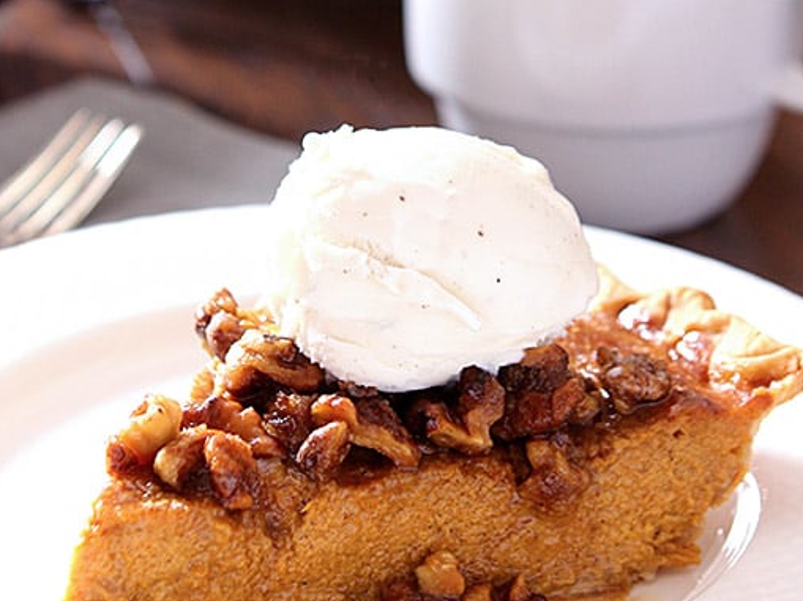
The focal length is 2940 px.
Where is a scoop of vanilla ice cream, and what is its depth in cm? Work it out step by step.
Pixel: (420, 256)
Edges: (272, 250), (593, 262)
Span in pixels = √((593 - 272)² + (262 - 250)²) = 321 px
True span ≈ 4.9 cm
Distance = focal length × true span / span in pixels = 2940 × 4.9 / 321 = 44.9 cm
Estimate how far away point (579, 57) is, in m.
0.579
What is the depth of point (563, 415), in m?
0.452
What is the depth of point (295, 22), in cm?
72.0
